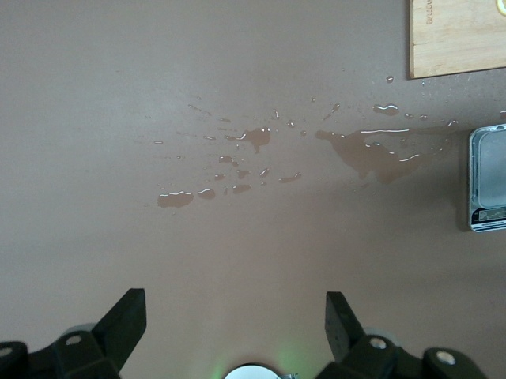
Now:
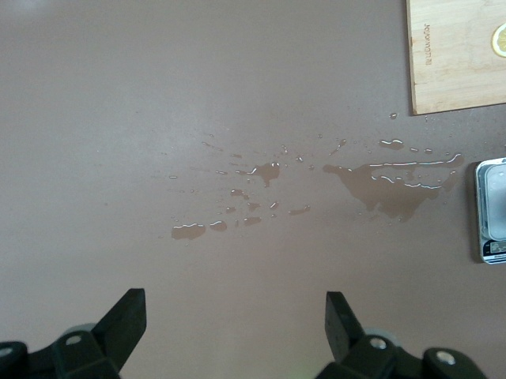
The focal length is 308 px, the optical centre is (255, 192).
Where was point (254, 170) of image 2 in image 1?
[244, 135]
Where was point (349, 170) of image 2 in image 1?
[342, 136]
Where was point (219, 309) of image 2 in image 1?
[208, 278]
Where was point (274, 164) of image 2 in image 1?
[265, 129]
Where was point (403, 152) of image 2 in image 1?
[398, 118]
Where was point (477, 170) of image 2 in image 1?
[472, 137]
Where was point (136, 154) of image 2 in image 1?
[118, 117]
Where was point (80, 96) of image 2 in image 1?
[53, 52]
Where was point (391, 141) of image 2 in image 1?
[386, 107]
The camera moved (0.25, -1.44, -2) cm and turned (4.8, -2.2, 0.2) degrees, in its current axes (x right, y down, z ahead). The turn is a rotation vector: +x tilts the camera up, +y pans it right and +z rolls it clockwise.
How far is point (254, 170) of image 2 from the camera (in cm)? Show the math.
Same point in image 1: (244, 135)
Lens distortion: small
Without the rotation = (244, 135) rotated by (-4.8, 2.2, -0.2) degrees = (256, 161)
Parallax in y = 161 - 170 = -9 px, too small to triangulate
Depth ≈ 60.5 cm
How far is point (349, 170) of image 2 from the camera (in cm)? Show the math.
Same point in image 1: (342, 136)
Lens distortion: small
Without the rotation = (342, 136) rotated by (-4.8, 2.2, -0.2) degrees = (354, 162)
Parallax in y = 162 - 170 = -8 px, too small to triangulate
Depth ≈ 59.6 cm
